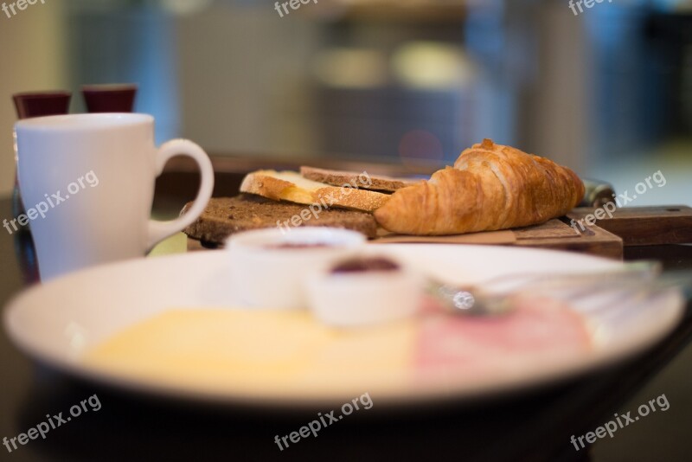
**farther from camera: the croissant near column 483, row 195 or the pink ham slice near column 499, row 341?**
The croissant.

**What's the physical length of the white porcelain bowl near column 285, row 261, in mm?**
Approximately 66 millimeters.

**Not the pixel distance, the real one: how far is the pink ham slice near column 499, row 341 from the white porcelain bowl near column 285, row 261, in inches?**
Approximately 4.6 inches.

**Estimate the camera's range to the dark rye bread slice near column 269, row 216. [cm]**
Approximately 80.4 centimeters.

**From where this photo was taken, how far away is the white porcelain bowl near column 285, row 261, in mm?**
Approximately 599 millimeters.

